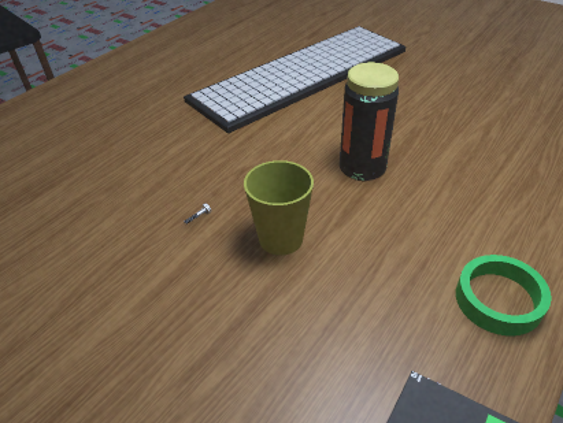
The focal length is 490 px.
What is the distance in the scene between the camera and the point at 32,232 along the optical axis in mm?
642

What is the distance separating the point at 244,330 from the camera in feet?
1.703

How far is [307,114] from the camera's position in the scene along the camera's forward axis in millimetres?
833

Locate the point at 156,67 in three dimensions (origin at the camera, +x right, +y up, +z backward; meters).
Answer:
(-0.239, 0.276, -0.968)

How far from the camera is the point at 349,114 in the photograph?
636 millimetres

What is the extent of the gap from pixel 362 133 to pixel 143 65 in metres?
0.536

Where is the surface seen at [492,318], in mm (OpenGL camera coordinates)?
(220, -111, -493)

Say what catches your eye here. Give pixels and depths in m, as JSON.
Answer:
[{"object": "jar", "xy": [367, 121], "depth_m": 0.626}, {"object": "keyboard", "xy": [289, 78], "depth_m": 0.889}, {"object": "cup", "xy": [282, 218], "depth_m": 0.543}]

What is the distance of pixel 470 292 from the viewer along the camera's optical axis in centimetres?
51.7

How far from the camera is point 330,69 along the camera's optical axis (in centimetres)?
91.9

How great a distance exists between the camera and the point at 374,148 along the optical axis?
2.148 ft

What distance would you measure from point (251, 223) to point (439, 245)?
0.242 metres

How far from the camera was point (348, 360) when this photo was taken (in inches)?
19.20
